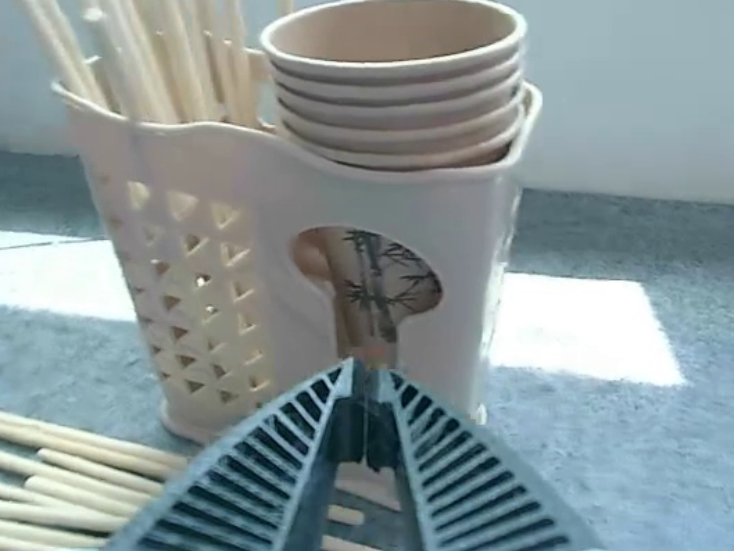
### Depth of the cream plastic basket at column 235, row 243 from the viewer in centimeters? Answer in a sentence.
From the viewpoint of this photo, the cream plastic basket at column 235, row 243 is 20.4 centimeters away.

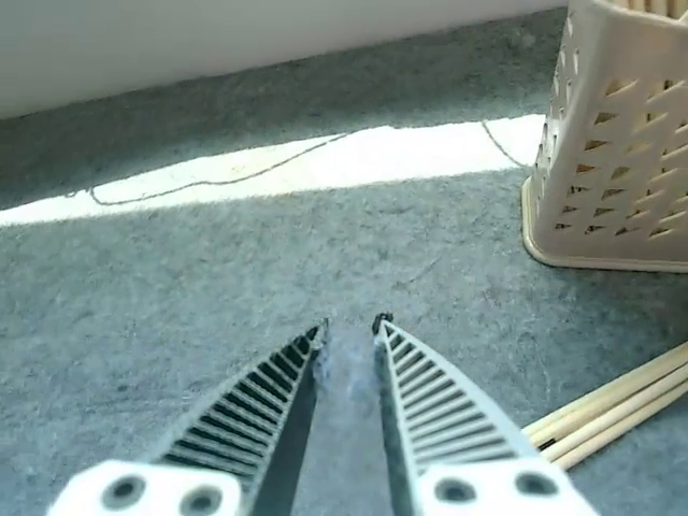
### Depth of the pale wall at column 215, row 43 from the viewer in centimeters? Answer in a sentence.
From the viewpoint of this photo, the pale wall at column 215, row 43 is 43.0 centimeters away.

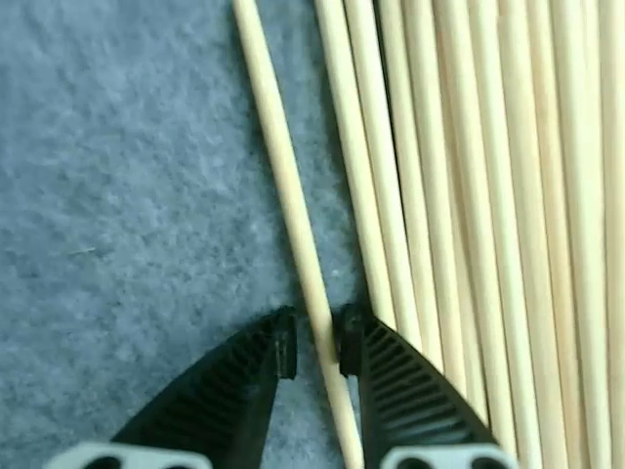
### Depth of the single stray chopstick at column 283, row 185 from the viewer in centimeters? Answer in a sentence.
From the viewpoint of this photo, the single stray chopstick at column 283, row 185 is 10.7 centimeters away.

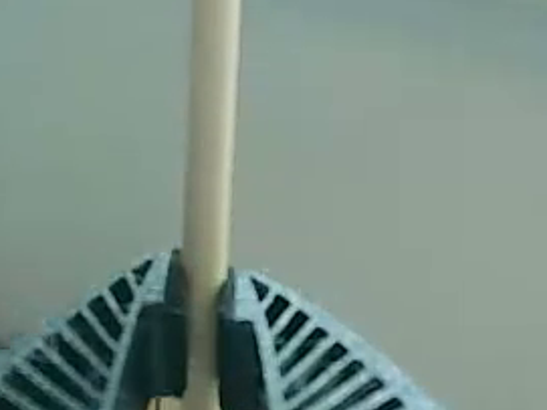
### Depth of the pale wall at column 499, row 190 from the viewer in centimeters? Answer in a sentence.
From the viewpoint of this photo, the pale wall at column 499, row 190 is 37.4 centimeters away.

